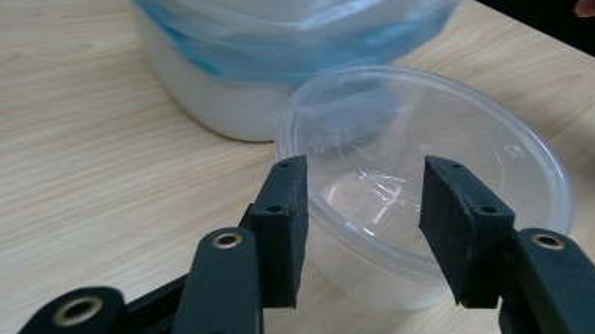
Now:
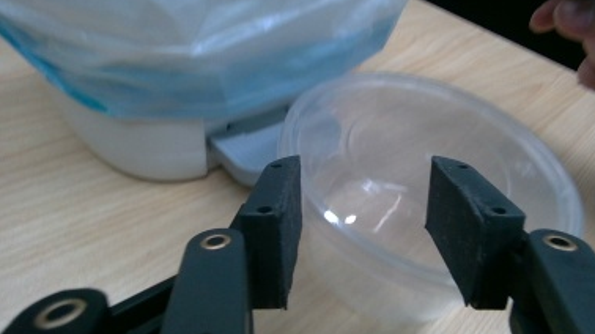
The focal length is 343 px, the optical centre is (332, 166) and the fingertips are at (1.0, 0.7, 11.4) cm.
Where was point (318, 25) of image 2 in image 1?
[396, 9]
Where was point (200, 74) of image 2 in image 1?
[300, 46]
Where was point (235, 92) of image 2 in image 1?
[322, 64]
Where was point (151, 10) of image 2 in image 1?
out of view
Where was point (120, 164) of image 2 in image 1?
[213, 125]
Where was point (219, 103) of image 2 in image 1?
[308, 73]
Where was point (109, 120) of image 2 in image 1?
[218, 84]
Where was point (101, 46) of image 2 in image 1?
[233, 20]
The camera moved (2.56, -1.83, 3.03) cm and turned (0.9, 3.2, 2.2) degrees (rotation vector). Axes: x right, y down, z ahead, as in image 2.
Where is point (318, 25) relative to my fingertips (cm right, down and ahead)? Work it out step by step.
In image 1: (396, 9)
Lens distortion: small
With the camera's turn undone = (396, 9) rotated by (-0.9, -3.2, -2.2) degrees = (370, 15)
Parallax in x = 370 - 318 = 52 px
Pixels from centre = 370 - 332 = 38 px
Depth = (focal length · move right - pixels from centre · move ahead) / parallax = (343 · 2.56 - 38 · 3.03) / 52 = (878.08 - 115.14) / 52 = 762.94 / 52 = 14.7 cm
Right of the camera = (x - centre x) · depth / focal length = (318 - 332) · 14.7 / 343 = -0.6 cm
Down from the camera = (y - centre y) · depth / focal length = (25 - 166) · 14.7 / 343 = -6.0 cm
Offset = (right, down, depth) - fingertips = (-0.6, -6.0, 14.7) - (1.0, 0.7, 11.4) = (-1.6, -6.7, 3.3) cm
Between the fingers? no
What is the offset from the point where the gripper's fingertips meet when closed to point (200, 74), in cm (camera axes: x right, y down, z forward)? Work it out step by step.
In image 1: (300, 46)
Lens distortion: small
With the camera's turn undone = (300, 46) rotated by (-0.9, -3.2, -2.2) degrees = (276, 53)
Parallax in x = 276 - 200 = 76 px
Pixels from centre = 276 - 332 = -56 px
Depth = (focal length · move right - pixels from centre · move ahead) / parallax = (343 · 2.56 - (-56) · 3.03) / 76 = (878.08 - (-169.68)) / 76 = 1047.76 / 76 = 13.8 cm
Right of the camera = (x - centre x) · depth / focal length = (200 - 332) · 13.8 / 343 = -5.3 cm
Down from the camera = (y - centre y) · depth / focal length = (74 - 166) · 13.8 / 343 = -3.7 cm
Offset = (right, down, depth) - fingertips = (-5.3, -3.7, 13.8) - (1.0, 0.7, 11.4) = (-6.3, -4.4, 2.4) cm
Between the fingers? no
